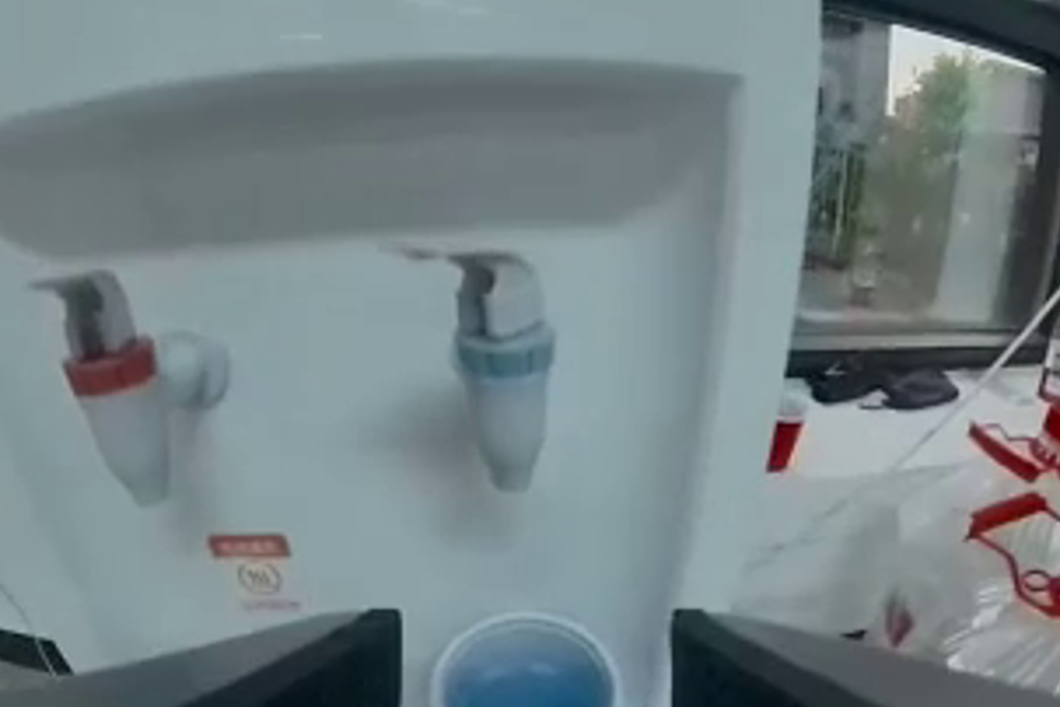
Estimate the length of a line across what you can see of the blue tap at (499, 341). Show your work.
True size ~ 5.5 cm
Edge pixels: (470, 252), (537, 455)
Size in pixels = sqrt((537 - 470)**2 + (455 - 252)**2) = 214 px
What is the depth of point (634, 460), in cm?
18.3
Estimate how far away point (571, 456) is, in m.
0.18
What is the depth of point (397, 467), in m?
0.18
